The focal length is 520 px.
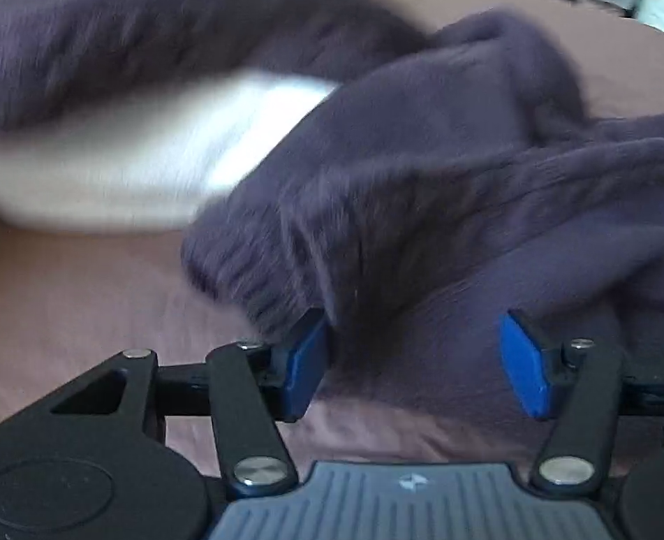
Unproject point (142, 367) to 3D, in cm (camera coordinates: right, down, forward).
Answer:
(-3.6, 1.9, 9.6)

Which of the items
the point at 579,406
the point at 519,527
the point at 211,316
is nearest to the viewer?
the point at 519,527

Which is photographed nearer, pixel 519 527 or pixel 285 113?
pixel 519 527

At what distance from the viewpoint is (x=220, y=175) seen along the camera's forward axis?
0.24 metres

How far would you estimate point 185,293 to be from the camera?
231mm

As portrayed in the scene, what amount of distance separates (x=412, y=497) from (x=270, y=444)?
0.076ft

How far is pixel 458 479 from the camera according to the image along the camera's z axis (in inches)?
2.48

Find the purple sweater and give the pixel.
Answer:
(543, 200)

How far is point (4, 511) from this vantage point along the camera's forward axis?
53 mm

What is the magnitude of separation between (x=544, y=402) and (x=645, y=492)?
0.04 metres

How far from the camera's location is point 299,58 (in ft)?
0.78

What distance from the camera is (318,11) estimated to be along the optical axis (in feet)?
0.78

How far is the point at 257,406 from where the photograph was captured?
8.5cm

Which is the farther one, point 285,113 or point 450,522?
point 285,113

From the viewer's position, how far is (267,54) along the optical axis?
236 millimetres

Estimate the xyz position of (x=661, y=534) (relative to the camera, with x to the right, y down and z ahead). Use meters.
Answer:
(0.035, 0.031, 0.046)

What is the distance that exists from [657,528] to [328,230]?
13.6 cm

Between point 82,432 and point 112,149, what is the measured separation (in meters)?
0.19
